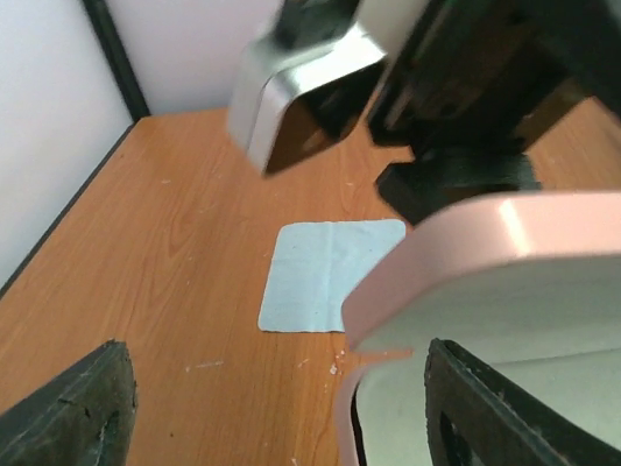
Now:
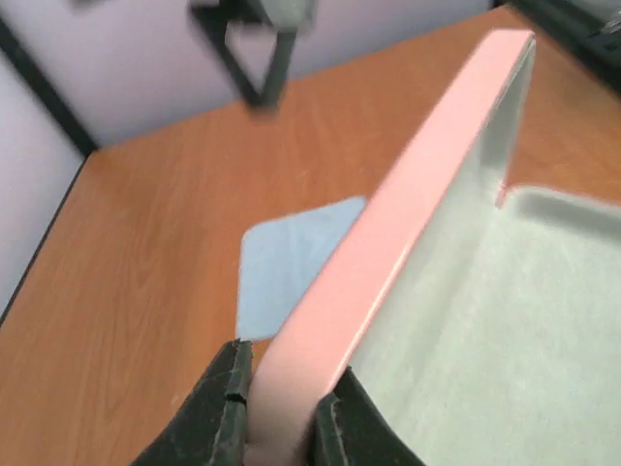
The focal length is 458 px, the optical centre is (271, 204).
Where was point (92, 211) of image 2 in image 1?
[135, 173]
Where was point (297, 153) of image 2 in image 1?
[346, 164]
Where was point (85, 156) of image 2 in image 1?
[135, 120]
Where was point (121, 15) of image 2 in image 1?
out of view
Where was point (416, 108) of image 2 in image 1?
hidden
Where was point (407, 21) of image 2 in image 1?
hidden
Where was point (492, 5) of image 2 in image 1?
hidden
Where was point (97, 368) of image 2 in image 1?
[116, 322]
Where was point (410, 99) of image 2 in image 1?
hidden
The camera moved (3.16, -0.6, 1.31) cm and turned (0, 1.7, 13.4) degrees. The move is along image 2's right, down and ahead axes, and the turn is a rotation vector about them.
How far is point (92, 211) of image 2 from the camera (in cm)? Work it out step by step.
Same point in image 1: (135, 173)
Lens distortion: small
Without the rotation = (135, 173) rotated by (0, -1.7, -13.4) degrees = (117, 207)
Parallax in x = 117 - 92 = 25 px
Pixels from centre = 117 - 271 = -154 px
Depth = (focal length * move right - pixels from centre * move ahead) / parallax = (458 * 3.16 - (-154) * 1.31) / 25 = (1447.28 - (-201.74)) / 25 = 1649.02 / 25 = 66.0 cm
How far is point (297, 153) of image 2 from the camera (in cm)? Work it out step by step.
Same point in image 1: (346, 164)
Lens distortion: small
Without the rotation = (346, 164) rotated by (0, -1.7, -13.4) degrees = (321, 150)
Parallax in x = 321 - 297 = 24 px
Pixels from centre = 321 - 271 = 50 px
Depth = (focal length * move right - pixels from centre * move ahead) / parallax = (458 * 3.16 - 50 * 1.31) / 24 = (1447.28 - 65.5) / 24 = 1381.78 / 24 = 57.6 cm
